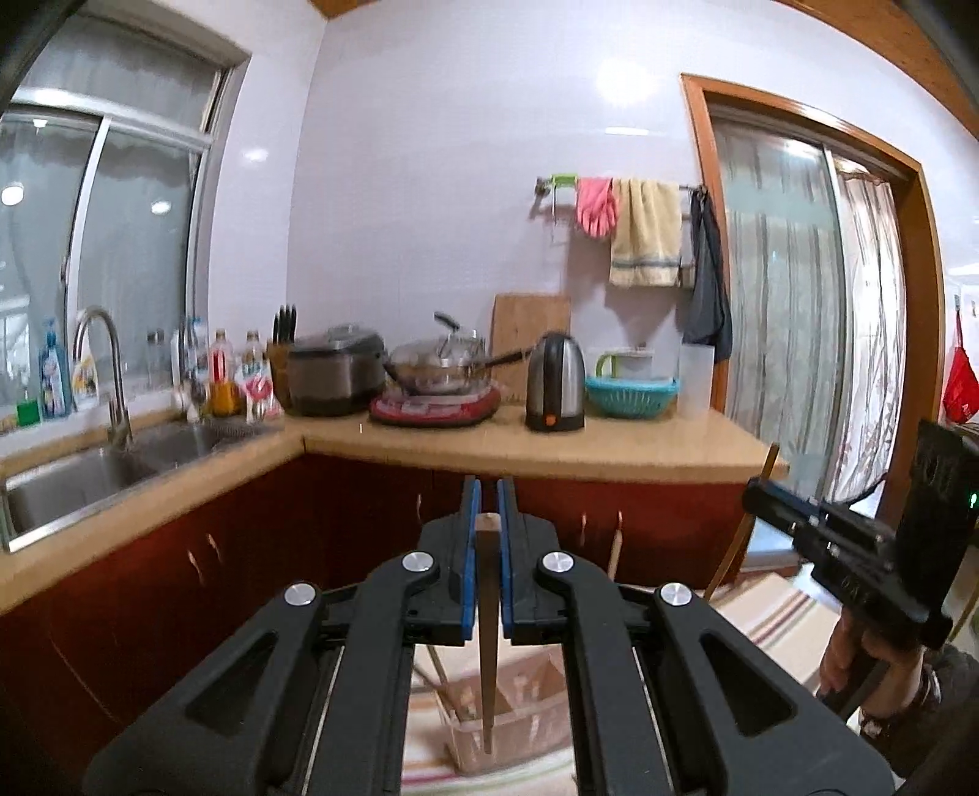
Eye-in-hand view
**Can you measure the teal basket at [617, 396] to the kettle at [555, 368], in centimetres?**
23.6 cm

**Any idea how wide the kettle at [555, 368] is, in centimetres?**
13.5 cm

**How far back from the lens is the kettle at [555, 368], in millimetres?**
830 mm

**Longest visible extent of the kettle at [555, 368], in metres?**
0.228 m

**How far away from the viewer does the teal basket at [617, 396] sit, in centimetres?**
95.8 cm

